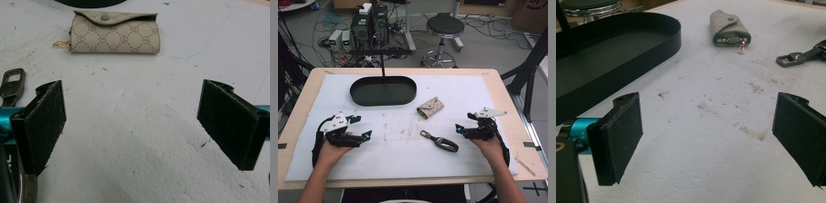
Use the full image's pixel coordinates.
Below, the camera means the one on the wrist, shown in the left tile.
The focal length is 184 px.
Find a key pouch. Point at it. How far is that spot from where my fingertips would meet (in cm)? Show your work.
Where the fingertips would meet: at (131, 115), depth ≈ 11.2 cm
Key pouch: at (115, 37), depth ≈ 20.6 cm
Ahead = object depth − fingertip depth = 20.6 − 11.2 = 9.4 cm
Right of the fingertips ≈ -1.1 cm
Down from the fingertips ≈ -8.1 cm
Distance = √(ahead² + right² + down²) = √(9.4² + (-1.1)² + (-8.1)²) = 12.5 cm
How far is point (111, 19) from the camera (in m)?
0.208
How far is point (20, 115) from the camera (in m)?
0.072
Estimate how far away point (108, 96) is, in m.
0.181
